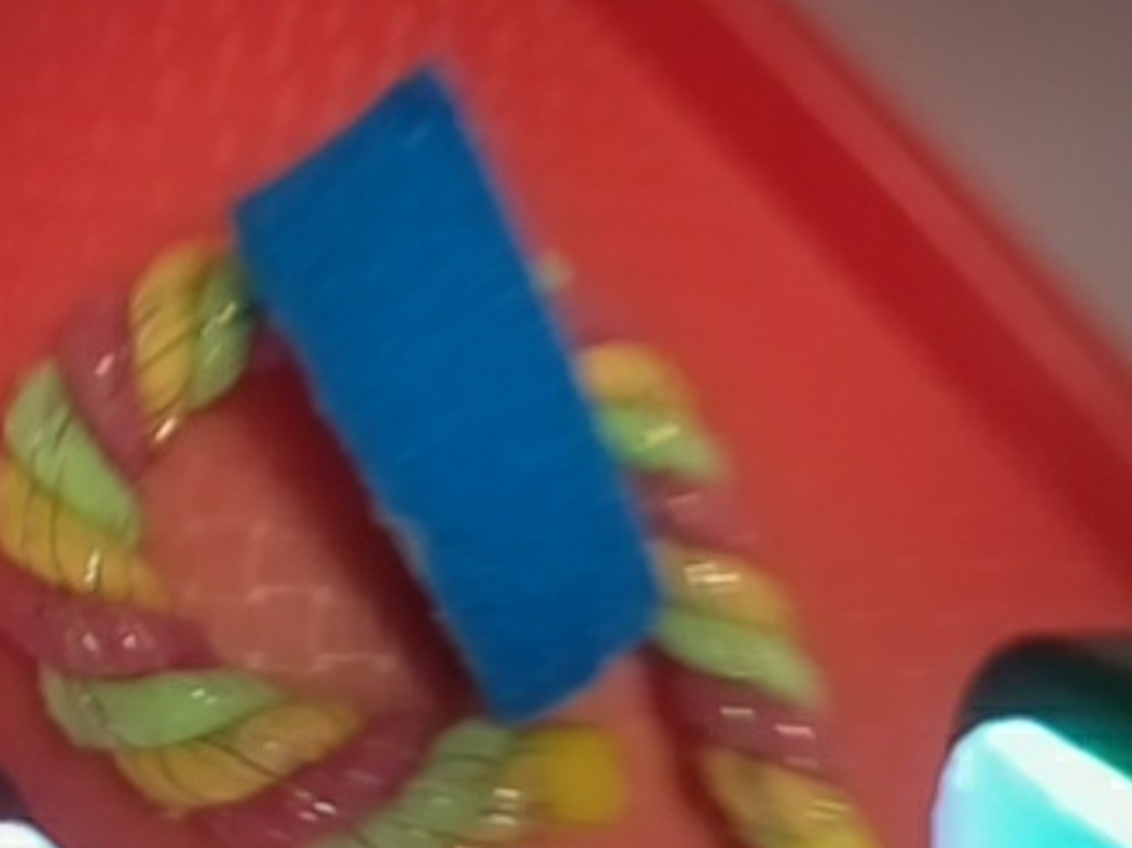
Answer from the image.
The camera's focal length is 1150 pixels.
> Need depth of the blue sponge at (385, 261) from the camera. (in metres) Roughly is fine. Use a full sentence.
The estimated depth of the blue sponge at (385, 261) from the camera is 0.12 m.
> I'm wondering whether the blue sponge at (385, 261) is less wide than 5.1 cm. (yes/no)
Yes
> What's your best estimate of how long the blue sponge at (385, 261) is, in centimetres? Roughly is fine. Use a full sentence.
The object referred to as the blue sponge at (385, 261) is roughly 7 cm long.
